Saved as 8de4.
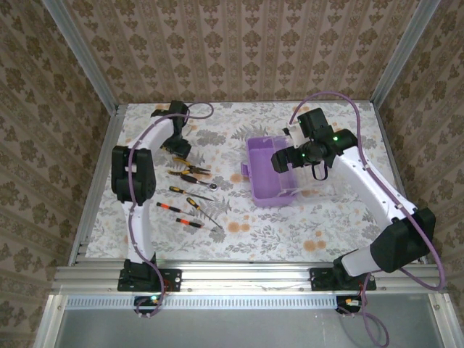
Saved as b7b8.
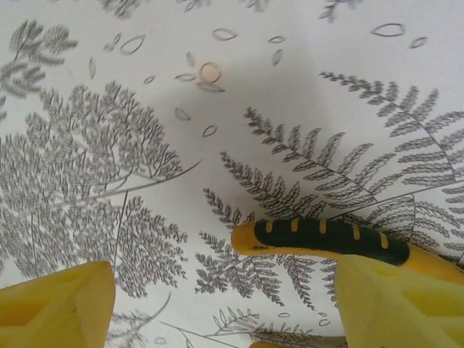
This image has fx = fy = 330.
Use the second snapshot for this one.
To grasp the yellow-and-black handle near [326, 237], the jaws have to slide right.
